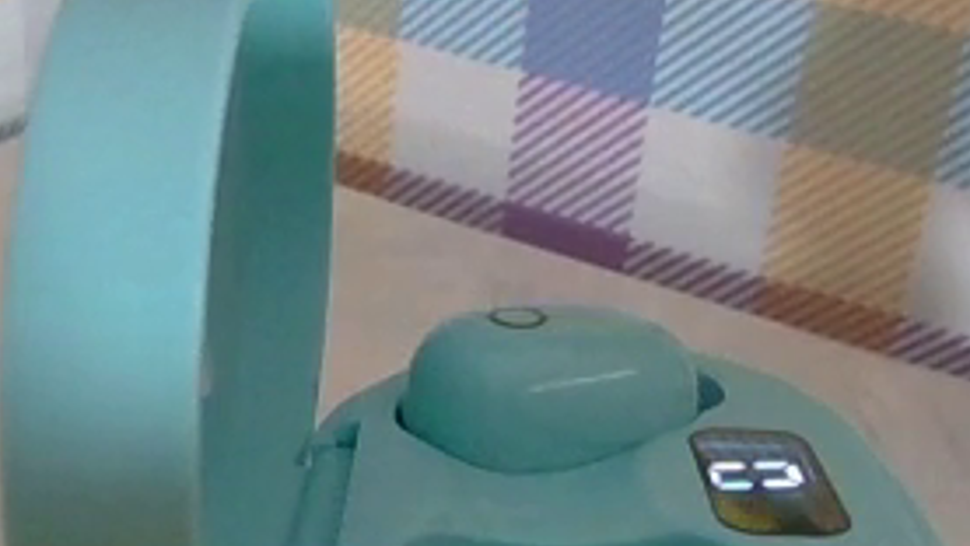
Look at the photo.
A list sorted from nearest to farthest from the camera puts the earbud at pixel (513, 386) before the lid at pixel (169, 215). Is that order correct or wrong?
wrong
Working up from the photo's lower edge, would the earbud at pixel (513, 386) be met later than the lid at pixel (169, 215)?
no
When rendering a z-buffer whose values increase with distance from the camera, which has the larger value, the earbud at pixel (513, 386) or the lid at pixel (169, 215)?
the earbud
To drag a cursor across this photo from the lid at pixel (169, 215) to the earbud at pixel (513, 386), which way would you move the mouse, left or right?
right
Is the lid at pixel (169, 215) neither right of the centre nor in the exact middle of the photo?
yes
